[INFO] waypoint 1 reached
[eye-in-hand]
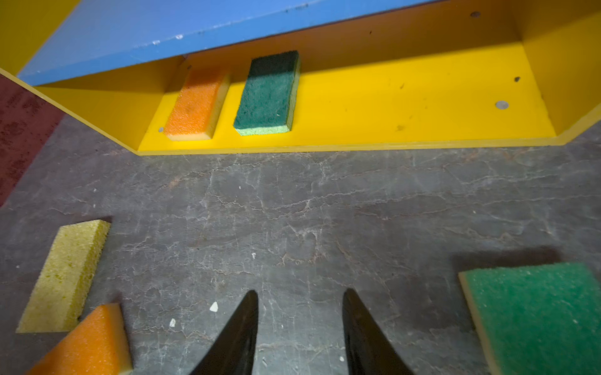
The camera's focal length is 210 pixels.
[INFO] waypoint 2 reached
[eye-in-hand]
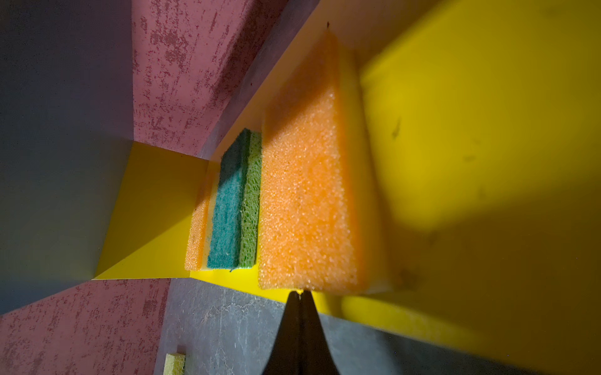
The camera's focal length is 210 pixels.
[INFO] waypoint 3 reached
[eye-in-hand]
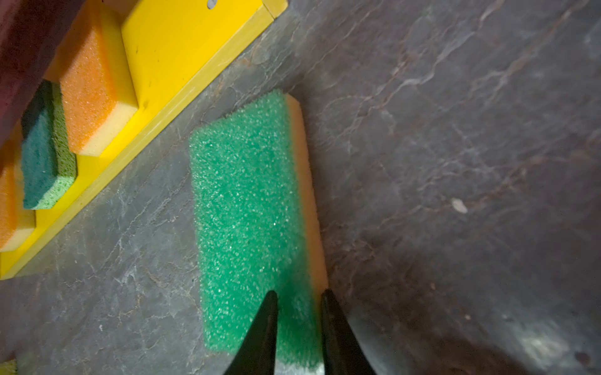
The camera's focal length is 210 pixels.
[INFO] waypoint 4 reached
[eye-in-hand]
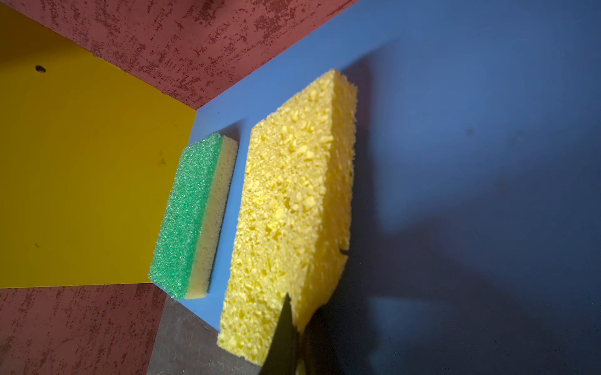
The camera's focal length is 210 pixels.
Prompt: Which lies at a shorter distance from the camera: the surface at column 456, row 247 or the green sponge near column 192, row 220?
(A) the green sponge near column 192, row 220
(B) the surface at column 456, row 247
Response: (B) the surface at column 456, row 247

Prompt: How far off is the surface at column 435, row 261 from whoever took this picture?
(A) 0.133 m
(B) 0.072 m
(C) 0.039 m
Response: (B) 0.072 m

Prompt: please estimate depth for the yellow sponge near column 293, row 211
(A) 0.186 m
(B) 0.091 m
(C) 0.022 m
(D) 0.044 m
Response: (B) 0.091 m

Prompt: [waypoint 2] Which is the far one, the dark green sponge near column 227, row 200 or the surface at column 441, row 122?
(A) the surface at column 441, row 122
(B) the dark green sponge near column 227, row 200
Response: (B) the dark green sponge near column 227, row 200

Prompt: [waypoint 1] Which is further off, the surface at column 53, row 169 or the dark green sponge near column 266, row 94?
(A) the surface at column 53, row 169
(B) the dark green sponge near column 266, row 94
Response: (A) the surface at column 53, row 169

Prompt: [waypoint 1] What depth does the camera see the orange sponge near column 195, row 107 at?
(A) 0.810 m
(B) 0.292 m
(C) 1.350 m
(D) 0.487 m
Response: (B) 0.292 m

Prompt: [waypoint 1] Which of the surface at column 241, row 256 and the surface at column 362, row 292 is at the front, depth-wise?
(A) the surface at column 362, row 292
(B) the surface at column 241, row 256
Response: (A) the surface at column 362, row 292

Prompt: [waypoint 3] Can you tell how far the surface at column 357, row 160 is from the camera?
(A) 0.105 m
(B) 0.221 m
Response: (A) 0.105 m

